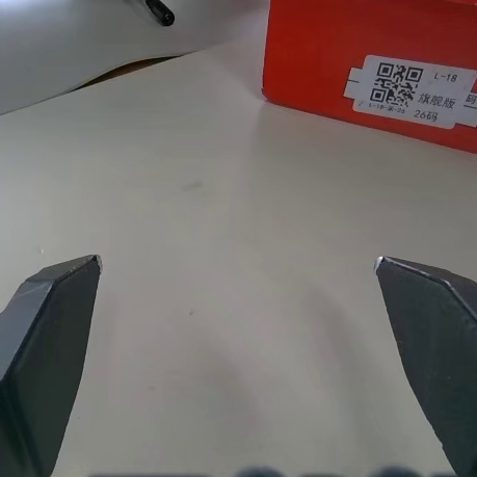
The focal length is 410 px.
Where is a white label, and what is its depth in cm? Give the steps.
Position in the image: (409, 90)
Edges: (358, 84), (466, 100)
Apparent span = √((466 − 358)² + (100 − 84)²) = 109 px
True span ≈ 5.0 cm
Depth = focal length × true span / apparent span = 410 × 5.0 / 109 = 18.8 cm
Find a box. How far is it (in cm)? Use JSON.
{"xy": [442, 72], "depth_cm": 18.5}
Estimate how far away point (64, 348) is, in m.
0.08
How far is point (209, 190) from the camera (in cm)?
17.4
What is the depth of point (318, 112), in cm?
21.9
